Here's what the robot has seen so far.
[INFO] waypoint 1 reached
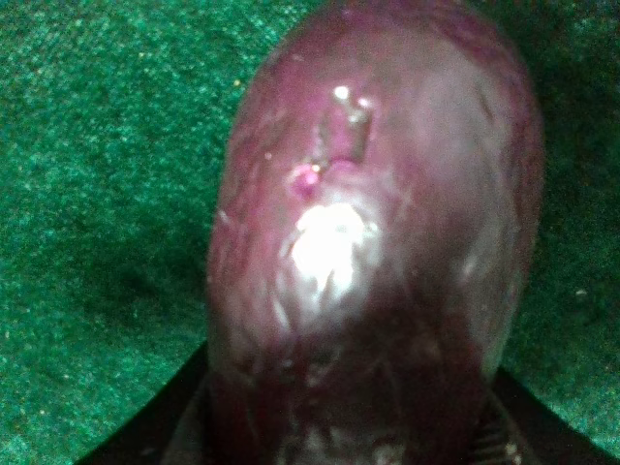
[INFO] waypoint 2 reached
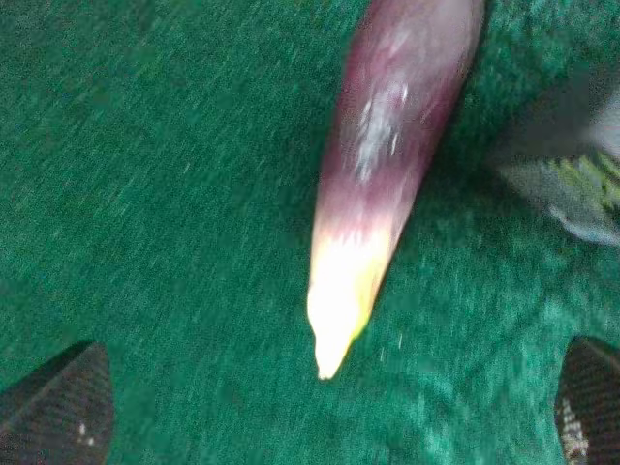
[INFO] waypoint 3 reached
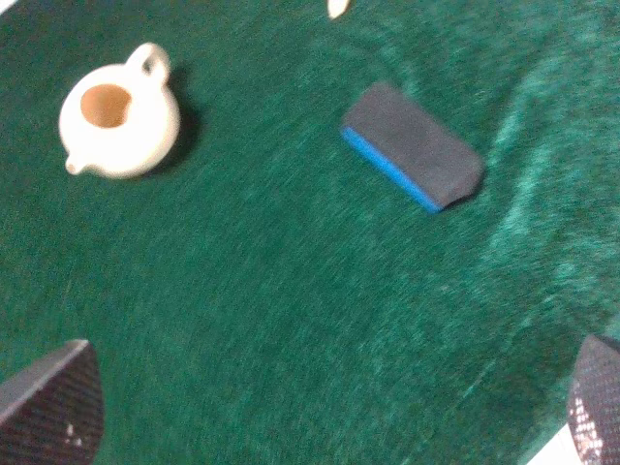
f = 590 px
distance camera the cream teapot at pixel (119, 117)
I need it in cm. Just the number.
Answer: 49.8
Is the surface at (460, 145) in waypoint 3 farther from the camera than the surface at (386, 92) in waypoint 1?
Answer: yes
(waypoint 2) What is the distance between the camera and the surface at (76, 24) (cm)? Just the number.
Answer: 25.1
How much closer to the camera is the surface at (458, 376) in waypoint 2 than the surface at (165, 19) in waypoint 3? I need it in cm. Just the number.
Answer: 28.3
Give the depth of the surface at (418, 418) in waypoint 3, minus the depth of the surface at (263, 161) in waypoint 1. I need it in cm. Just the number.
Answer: 36.4
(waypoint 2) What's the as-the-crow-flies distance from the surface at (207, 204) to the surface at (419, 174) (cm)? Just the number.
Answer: 9.2
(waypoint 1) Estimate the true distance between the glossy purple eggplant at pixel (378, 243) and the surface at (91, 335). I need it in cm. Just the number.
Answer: 7.8
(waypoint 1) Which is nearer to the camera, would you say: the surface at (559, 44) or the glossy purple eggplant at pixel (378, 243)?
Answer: glossy purple eggplant at pixel (378, 243)
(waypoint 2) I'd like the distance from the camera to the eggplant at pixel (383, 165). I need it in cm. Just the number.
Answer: 23.1
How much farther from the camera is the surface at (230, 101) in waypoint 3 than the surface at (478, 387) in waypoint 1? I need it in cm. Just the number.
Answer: 44.3
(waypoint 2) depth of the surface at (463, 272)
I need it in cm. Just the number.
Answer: 26.5
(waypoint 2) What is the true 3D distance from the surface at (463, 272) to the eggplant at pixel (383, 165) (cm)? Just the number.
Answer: 6.9
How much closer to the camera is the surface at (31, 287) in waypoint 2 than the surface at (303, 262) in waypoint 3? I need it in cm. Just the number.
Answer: 22.0
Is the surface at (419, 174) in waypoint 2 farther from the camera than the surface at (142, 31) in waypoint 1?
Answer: yes
